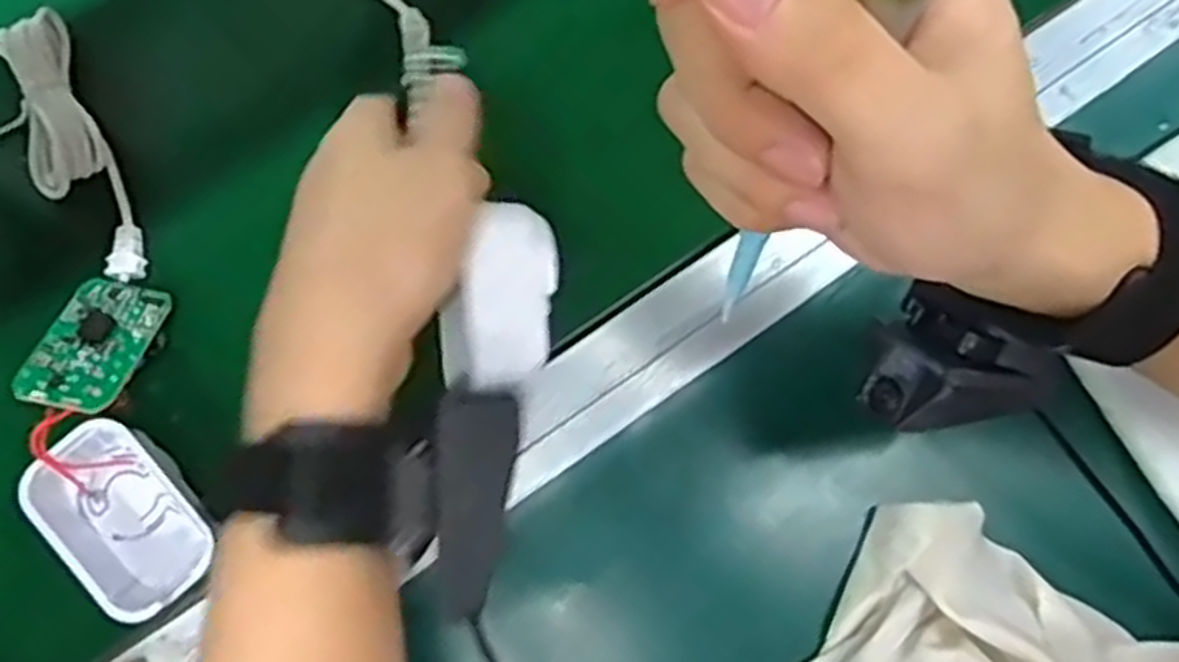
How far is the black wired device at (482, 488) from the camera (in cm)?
30.5
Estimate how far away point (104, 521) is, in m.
0.35
